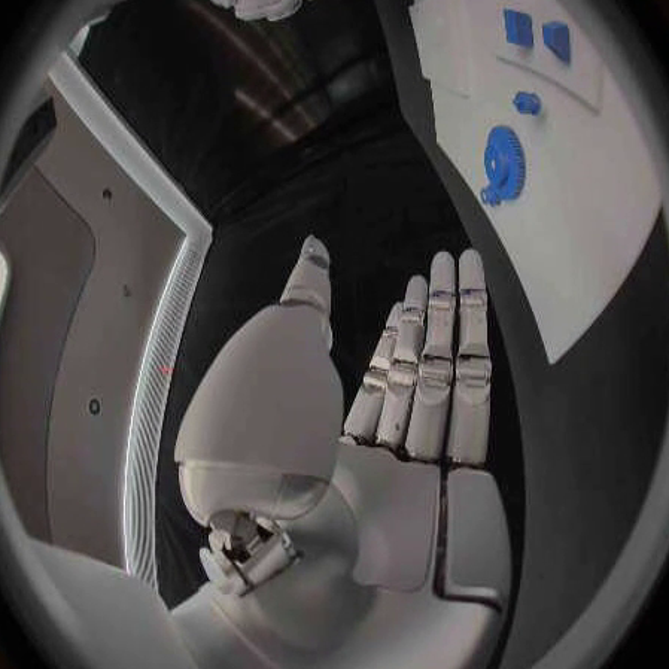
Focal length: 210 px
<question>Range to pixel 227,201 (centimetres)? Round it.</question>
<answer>131 centimetres</answer>
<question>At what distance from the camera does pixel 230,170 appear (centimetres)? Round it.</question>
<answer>111 centimetres</answer>
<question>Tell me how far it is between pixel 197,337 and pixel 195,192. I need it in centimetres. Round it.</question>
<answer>89 centimetres</answer>
